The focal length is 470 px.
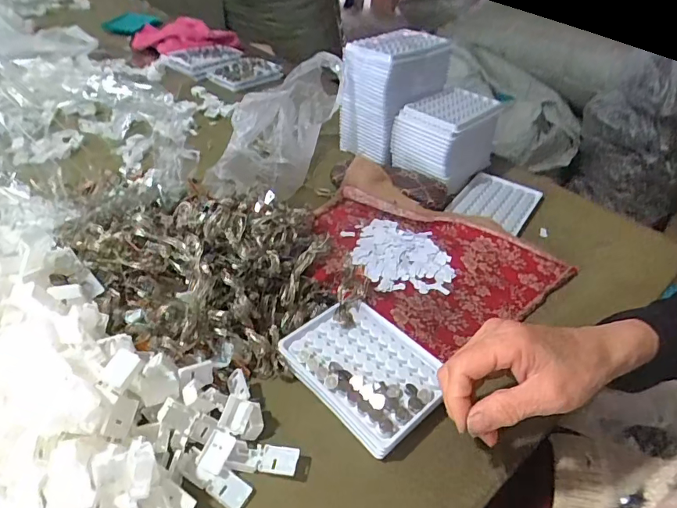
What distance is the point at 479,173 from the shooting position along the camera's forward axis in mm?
689

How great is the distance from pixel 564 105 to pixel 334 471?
5.518 ft

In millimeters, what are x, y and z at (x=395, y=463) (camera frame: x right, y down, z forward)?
(43, 159, 353)

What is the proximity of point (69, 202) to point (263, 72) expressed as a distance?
1.755 ft

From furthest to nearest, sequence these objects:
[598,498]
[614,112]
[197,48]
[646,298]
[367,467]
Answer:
[614,112]
[197,48]
[646,298]
[598,498]
[367,467]

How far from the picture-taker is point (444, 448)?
36.4cm

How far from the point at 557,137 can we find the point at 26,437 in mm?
1796

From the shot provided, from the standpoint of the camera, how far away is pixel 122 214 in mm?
495

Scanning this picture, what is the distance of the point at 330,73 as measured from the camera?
2.193 ft

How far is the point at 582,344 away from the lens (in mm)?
314

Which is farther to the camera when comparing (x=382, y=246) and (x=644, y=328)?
(x=382, y=246)

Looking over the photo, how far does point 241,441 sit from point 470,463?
0.578 feet

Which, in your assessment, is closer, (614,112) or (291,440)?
(291,440)

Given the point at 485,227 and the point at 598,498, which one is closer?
the point at 598,498

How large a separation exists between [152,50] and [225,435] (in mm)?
994

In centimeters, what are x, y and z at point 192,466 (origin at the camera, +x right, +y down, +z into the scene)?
(-10.7, 15.5, 34.1)

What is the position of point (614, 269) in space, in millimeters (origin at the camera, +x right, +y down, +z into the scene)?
(327, 18, 552)

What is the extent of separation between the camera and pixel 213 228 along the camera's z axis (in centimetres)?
44.1

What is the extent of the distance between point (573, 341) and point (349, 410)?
172 mm

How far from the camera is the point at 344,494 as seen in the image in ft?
1.108

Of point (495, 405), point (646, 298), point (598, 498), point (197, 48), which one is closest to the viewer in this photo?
point (495, 405)

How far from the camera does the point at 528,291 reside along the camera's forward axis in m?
0.495

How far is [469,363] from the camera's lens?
309 millimetres
